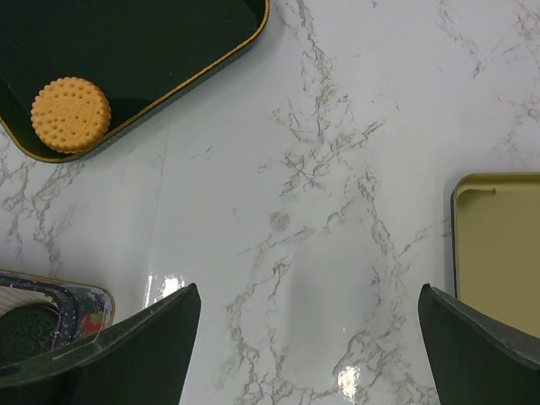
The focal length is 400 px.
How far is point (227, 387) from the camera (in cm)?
24.3
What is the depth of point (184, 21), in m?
0.268
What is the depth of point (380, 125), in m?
0.266
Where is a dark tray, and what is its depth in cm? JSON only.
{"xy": [146, 51], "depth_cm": 26.5}
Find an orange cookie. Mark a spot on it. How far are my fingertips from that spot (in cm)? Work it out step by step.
Where the fingertips would meet: at (306, 298), depth: about 14.9 cm
Orange cookie: at (70, 110), depth: about 24.5 cm
Forward = object depth - fingertip depth = 24.5 - 14.9 = 9.6 cm
Right of the fingertips: about -15.0 cm
Down from the fingertips: about -10.4 cm
Total distance = sqrt(forward^2 + right^2 + down^2) = sqrt(9.6^2 + (-15.0)^2 + (-10.4)^2) = 20.6 cm
